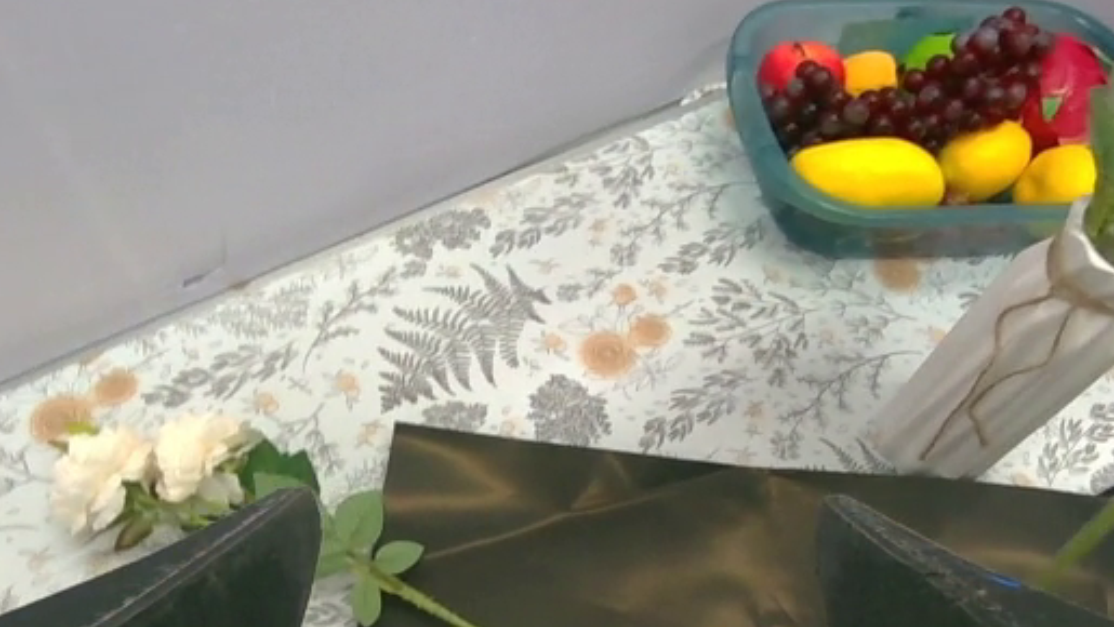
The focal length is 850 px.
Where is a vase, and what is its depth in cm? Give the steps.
Pixel: (1061, 314)
Opposite edges: (991, 288), (1084, 390)
Apparent size = √((1084 − 991)² + (390 − 288)²) = 138 px
Actual size ≈ 7.7 cm
Depth = focal length × actual size ÷ apparent size = 850 × 7.7 ÷ 138 = 47.4 cm
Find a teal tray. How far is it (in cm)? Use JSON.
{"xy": [836, 228], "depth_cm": 67.7}
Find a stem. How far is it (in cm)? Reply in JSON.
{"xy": [394, 584], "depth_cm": 52.2}
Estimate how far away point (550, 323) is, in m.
0.653
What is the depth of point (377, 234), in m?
0.680
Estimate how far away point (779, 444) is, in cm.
62.1
